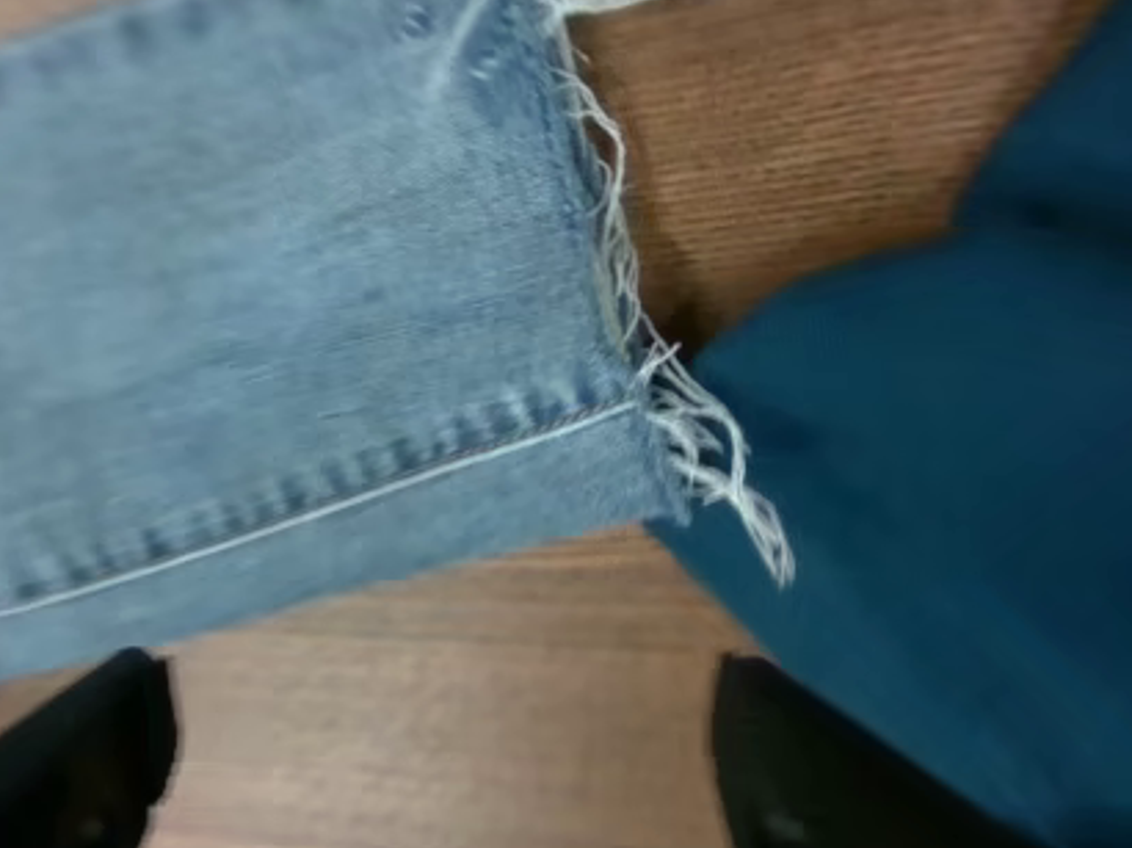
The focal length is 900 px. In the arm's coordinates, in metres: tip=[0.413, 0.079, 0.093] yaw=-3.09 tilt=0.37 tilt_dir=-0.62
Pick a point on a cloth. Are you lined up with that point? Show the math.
Cloth: pixel (1031, 396)
Going straight down, the gripper lands at: (582, 442)
Offset right in the picture ≈ 0.077 m
Offset up in the picture ≈ 0.019 m
Picture right, in the arm's axes = (cos(yaw), sin(yaw)) = (cos(-3.09), sin(-3.09)) = (-0.999, -0.052)
Picture up, in the arm's axes = (-sin(yaw), cos(yaw)) = (0.052, -0.999)
Move = offset right * picture right + offset up * picture up = 0.077 * (-0.999, -0.052) + 0.019 * (0.052, -0.999) = (-0.076, -0.023) m
Goal = tip + move = (0.413, 0.079) + (-0.076, -0.023) = (0.337, 0.056) m
Distance to move = sqrt((-0.076)^2 + (-0.023)^2) = 0.079 m
Lined up (within 0.02 m)? 0.079 >= 0.02, so no
